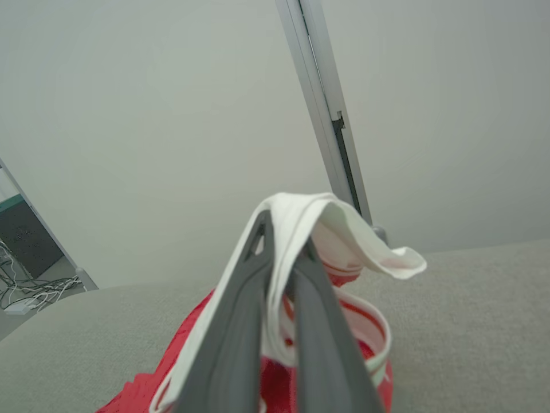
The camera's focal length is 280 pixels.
1. If I'm looking through this camera, how far away is pixel (113, 178)?
a) 165 cm
b) 77 cm
b
2. From the camera, how far is pixel (352, 144)?
a) 35 cm
b) 56 cm
b
3. Need to know how much deeper pixel (16, 284) is than pixel (262, 38).
a) 122 cm
b) 308 cm
c) 194 cm
a
4. Please determine how far apart pixel (407, 127) and pixel (352, 144) are.
a) 19 cm
b) 11 cm
b
5. Camera distance of pixel (407, 127)?
a) 51 cm
b) 12 cm
c) 24 cm
d) 107 cm
a
6. how far apart pixel (113, 178) and pixel (504, 58)
a) 671 cm
b) 175 cm
c) 89 cm
d) 343 cm
c
